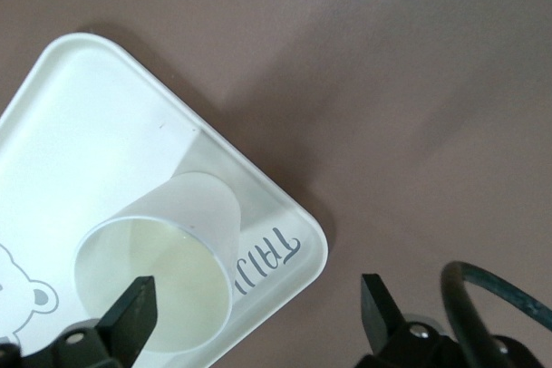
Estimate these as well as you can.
Give me the in-plane correction for aiming the gripper at the tray located at (92,132). [cm]
About 11.1 cm to the left and 6.5 cm up.
How far must the end effector move forward until its tips are level with the tray located at (92,132)? [cm]
7.2 cm or so.
